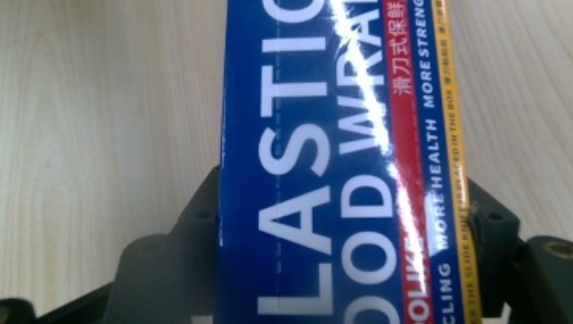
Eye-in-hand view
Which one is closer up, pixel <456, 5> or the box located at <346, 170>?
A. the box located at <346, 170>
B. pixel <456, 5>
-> A
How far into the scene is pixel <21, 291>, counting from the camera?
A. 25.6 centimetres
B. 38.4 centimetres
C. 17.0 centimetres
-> C
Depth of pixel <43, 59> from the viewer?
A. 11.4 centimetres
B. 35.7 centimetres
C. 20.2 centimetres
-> C
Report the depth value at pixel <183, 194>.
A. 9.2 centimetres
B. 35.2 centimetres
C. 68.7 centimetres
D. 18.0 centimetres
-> D
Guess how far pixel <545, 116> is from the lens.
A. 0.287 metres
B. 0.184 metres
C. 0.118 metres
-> B
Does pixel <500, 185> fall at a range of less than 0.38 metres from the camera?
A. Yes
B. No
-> A
